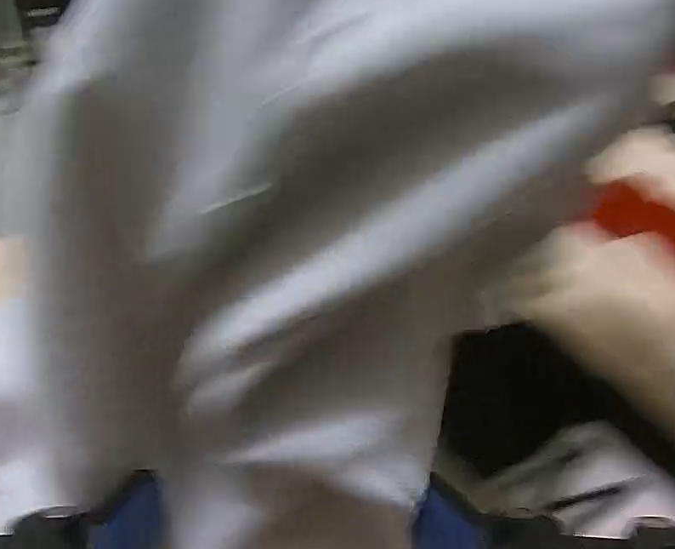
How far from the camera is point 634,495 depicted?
20.4cm

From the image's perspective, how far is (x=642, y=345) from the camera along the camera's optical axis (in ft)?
0.914

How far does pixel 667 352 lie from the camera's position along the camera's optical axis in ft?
0.890

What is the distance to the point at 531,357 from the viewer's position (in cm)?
28.6

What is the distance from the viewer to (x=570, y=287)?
0.333 m

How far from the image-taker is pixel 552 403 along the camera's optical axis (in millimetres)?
257

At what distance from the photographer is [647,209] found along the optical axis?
435 millimetres

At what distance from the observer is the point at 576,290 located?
1.076ft

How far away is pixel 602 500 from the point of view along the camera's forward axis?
0.206 m

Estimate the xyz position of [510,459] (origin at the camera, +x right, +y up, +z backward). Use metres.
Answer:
(0.068, -0.070, -0.234)

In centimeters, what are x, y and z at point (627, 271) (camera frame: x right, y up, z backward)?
(16.8, 0.5, -34.1)

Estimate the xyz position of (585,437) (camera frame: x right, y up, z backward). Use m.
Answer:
(0.100, -0.063, -0.235)
